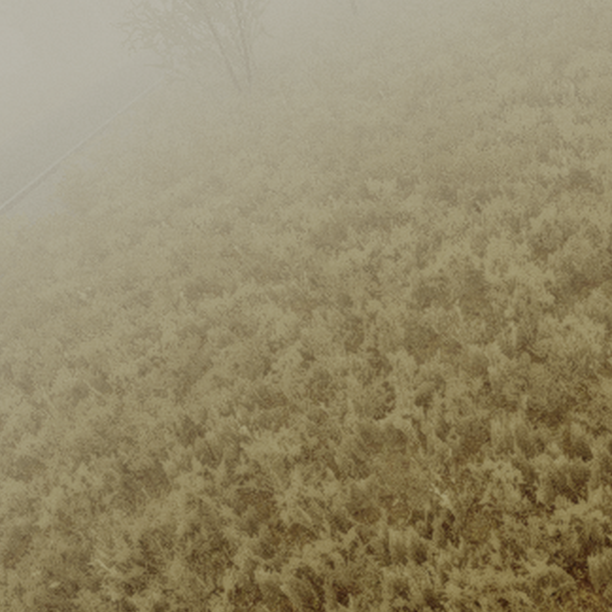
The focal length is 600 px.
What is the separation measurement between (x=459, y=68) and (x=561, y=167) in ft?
14.2

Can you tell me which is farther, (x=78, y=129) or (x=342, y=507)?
(x=78, y=129)

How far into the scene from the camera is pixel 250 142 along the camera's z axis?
42.3 ft

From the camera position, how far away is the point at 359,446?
549cm

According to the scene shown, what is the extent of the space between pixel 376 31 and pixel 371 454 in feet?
48.4

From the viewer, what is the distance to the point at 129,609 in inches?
214

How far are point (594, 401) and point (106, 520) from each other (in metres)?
4.34

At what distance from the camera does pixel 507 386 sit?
522cm

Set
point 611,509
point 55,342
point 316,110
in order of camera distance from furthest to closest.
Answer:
point 316,110 > point 55,342 > point 611,509

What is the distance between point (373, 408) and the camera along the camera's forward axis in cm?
581

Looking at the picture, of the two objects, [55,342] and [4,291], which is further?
[4,291]

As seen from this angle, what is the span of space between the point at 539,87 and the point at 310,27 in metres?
12.8

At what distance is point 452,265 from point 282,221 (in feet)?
10.6

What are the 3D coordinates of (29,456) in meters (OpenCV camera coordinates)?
(-3.15, 1.63, 7.32)

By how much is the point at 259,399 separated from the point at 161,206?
241 inches

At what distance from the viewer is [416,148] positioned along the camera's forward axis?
30.2 ft

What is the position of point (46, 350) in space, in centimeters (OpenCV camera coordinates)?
(-346, 52, 831)

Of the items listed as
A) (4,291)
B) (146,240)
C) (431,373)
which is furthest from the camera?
(4,291)

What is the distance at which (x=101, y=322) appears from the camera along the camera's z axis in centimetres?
877

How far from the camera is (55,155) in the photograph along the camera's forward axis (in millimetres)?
19031

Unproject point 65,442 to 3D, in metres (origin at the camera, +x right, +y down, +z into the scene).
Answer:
(-2.50, 1.35, 6.65)
